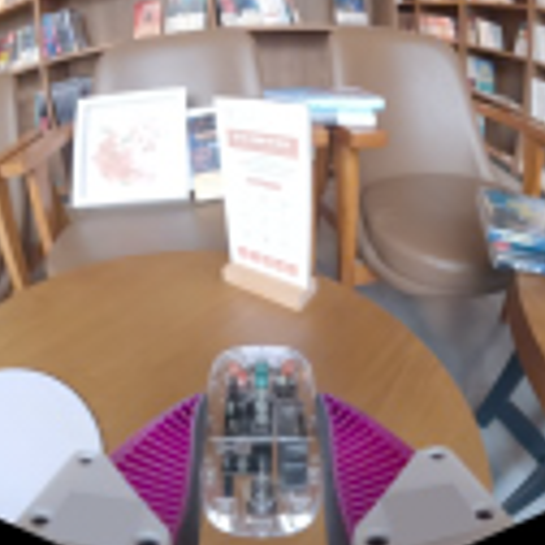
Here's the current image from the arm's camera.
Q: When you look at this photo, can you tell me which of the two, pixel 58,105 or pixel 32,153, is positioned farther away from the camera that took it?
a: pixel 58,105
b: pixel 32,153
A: a
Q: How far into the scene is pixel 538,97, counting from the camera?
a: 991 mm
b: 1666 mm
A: b
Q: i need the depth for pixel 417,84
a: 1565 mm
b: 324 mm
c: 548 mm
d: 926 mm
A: d
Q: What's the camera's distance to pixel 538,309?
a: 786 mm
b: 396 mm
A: b
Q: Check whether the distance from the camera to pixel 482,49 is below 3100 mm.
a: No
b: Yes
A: b
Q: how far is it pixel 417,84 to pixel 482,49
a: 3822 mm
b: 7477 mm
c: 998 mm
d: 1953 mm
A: d
